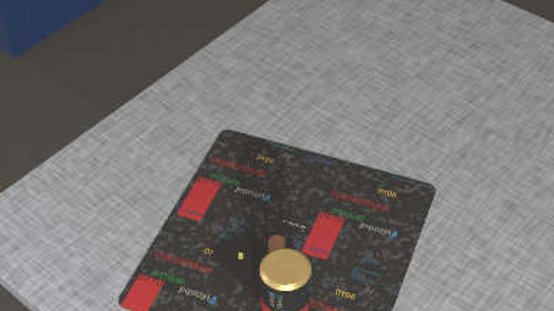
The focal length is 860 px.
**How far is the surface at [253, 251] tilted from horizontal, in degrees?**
about 0 deg

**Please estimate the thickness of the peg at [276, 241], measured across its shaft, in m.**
about 0.02 metres

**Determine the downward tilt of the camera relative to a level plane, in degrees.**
about 46 deg

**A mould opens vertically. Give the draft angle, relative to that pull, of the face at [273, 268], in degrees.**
about 90 deg

